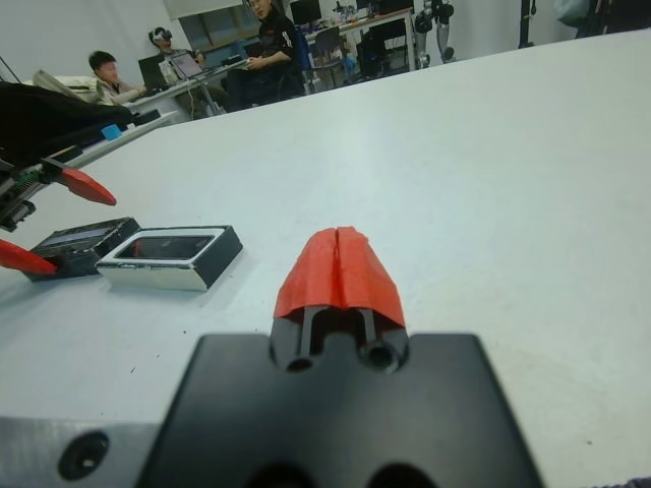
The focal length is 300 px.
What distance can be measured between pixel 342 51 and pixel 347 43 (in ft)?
0.71

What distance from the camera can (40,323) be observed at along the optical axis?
0.23m

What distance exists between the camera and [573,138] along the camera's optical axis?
9.28 inches

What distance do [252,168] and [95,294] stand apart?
8.59 inches

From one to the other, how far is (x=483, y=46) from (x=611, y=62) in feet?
10.56

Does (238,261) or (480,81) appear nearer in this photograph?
(238,261)

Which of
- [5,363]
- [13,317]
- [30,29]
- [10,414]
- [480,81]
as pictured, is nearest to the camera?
[10,414]

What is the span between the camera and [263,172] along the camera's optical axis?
358 millimetres

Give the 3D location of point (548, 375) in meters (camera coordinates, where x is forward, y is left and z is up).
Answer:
(0.111, -0.078, -0.041)

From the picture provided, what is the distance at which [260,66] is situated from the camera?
2636 millimetres

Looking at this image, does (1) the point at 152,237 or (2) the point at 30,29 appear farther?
(2) the point at 30,29

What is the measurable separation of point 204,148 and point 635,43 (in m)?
0.66

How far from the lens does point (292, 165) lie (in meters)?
0.35

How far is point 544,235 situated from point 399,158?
0.530 ft

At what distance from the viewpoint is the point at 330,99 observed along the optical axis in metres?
0.58

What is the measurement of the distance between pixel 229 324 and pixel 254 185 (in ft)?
0.66

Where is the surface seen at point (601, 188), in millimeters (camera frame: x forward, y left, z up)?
(184, -163, 46)

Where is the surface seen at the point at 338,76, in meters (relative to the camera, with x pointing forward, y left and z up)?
(3.319, -0.031, 2.046)

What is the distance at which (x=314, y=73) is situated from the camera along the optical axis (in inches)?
125.17

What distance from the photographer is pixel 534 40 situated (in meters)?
2.49

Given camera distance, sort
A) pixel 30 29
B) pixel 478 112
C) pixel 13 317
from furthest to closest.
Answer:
pixel 30 29 → pixel 478 112 → pixel 13 317

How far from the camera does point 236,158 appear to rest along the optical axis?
43.6 cm

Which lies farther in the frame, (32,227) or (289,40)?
(289,40)
